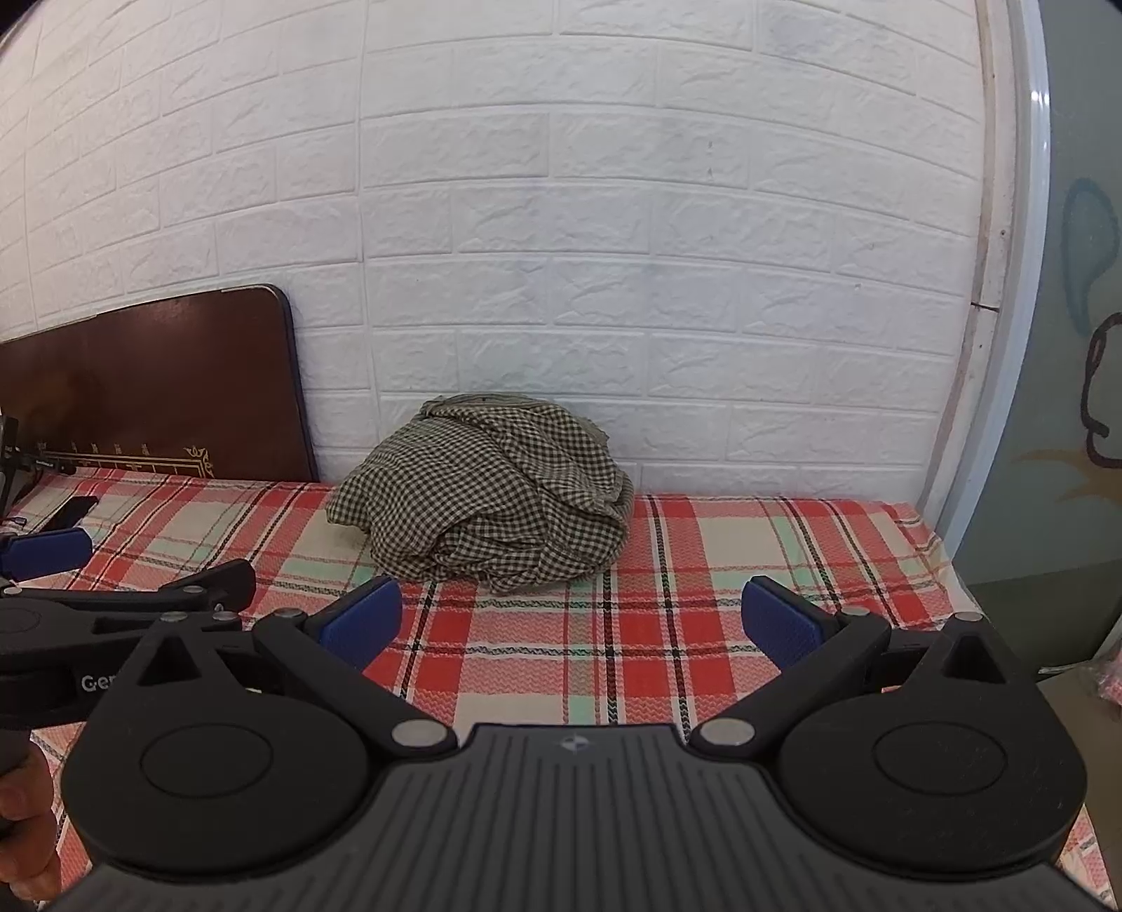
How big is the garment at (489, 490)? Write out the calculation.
Actual size ≈ 24.8 cm
Edges: (353, 471), (631, 511)
Apparent size = √((631 - 353)² + (511 - 471)²) = 281 px
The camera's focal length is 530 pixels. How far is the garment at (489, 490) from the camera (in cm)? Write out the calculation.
Depth = focal length · actual size / apparent size = 530 · 24.8 / 281 = 46.8 cm
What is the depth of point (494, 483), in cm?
43.1
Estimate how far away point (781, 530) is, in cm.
50.1
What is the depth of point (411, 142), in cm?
44.0
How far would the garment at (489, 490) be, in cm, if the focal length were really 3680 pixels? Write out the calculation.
Depth = focal length · actual size / apparent size = 3680 · 24.8 / 281 = 324.8 cm
